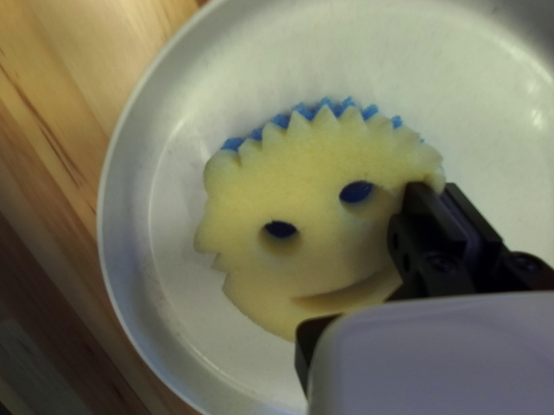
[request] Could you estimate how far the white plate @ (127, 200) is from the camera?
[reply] 19.0 cm or so.
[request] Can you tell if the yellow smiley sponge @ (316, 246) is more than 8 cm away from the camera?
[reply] yes
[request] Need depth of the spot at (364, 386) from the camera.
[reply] Roughly 6.6 cm from the viewpoint.
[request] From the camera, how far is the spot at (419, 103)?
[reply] Around 18.3 cm.
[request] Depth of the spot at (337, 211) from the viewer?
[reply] Estimated at 15.7 cm.
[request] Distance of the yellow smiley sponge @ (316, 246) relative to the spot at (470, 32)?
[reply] I get 10.9 cm.
